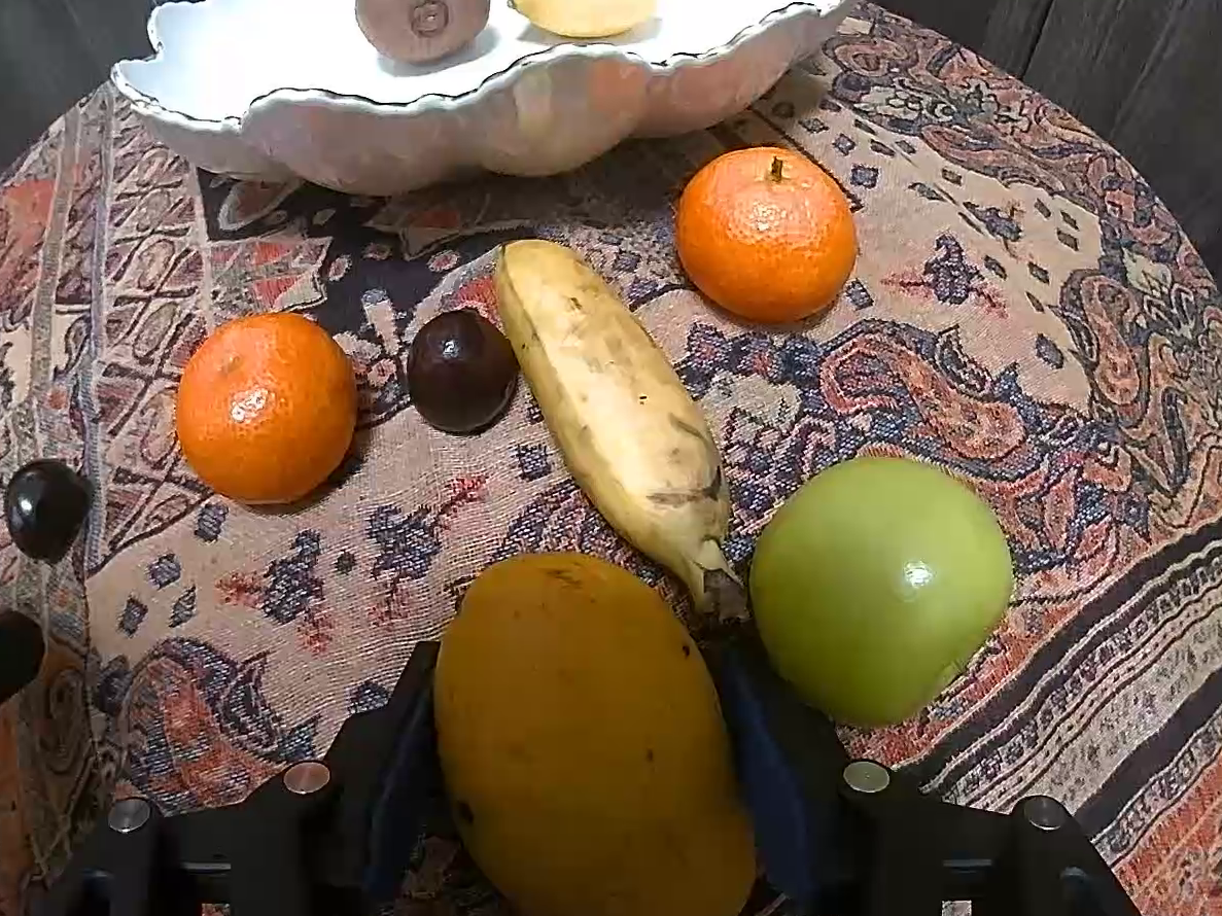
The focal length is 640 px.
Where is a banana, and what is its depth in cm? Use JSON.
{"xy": [617, 408], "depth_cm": 12.4}
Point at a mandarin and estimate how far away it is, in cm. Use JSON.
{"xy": [267, 408], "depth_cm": 12.2}
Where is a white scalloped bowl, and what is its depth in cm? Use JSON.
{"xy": [473, 119], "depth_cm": 12.7}
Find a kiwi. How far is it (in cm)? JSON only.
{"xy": [423, 6], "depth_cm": 18.5}
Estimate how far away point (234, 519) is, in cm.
14.3
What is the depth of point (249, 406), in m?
0.122
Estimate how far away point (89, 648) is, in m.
0.128
